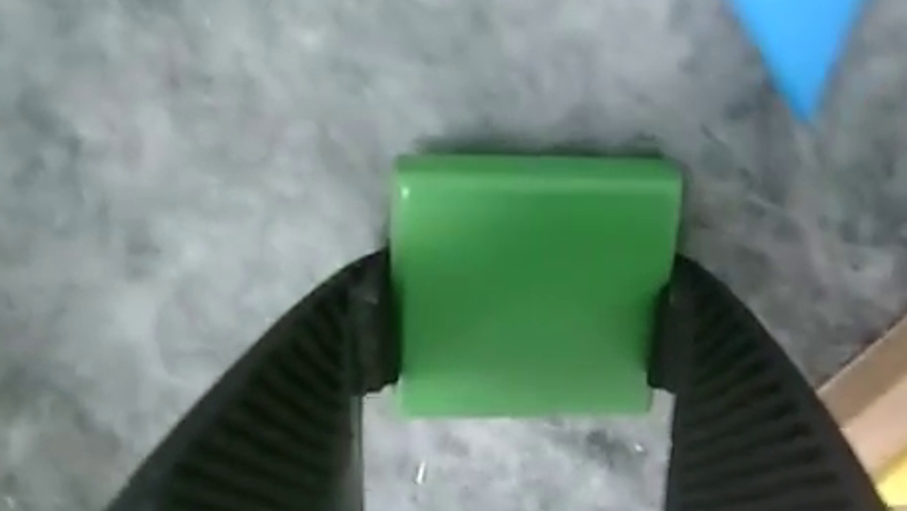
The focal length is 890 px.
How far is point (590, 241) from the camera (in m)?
0.109
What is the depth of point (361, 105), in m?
0.113
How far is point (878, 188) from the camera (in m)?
0.115
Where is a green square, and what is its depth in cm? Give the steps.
Pixel: (529, 261)
Opposite edges: (395, 286), (663, 286)
Size in pixels = 663 - 395 = 268 px
Actual size ≈ 3.3 cm
Depth = focal length · actual size / size in pixels = 890 · 3.3 / 268 = 11.0 cm
